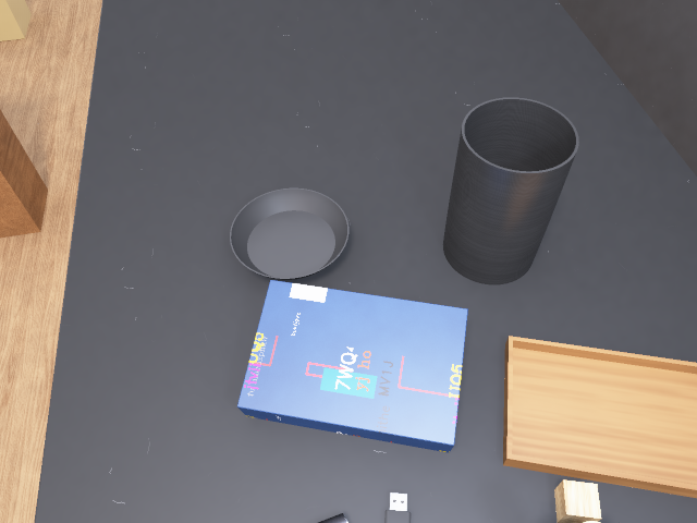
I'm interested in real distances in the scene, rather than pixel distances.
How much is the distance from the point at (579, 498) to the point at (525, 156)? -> 27 cm
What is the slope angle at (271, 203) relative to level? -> 56 degrees
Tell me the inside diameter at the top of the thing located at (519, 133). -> 8 cm
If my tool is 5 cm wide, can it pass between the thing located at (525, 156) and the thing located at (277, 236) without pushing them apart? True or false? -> true
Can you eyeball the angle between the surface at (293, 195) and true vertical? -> 32 degrees
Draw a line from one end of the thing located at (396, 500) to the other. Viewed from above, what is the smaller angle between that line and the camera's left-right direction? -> 85 degrees
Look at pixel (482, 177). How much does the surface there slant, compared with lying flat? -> 90 degrees
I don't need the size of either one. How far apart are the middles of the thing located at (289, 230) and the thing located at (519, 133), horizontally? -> 18 cm
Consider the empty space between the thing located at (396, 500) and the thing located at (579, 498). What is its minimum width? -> 10 cm
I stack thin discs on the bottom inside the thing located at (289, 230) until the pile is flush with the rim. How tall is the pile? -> 2 cm
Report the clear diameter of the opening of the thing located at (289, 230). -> 11 cm
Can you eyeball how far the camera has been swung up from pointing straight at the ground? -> 38 degrees
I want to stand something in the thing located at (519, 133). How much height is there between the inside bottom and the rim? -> 13 cm
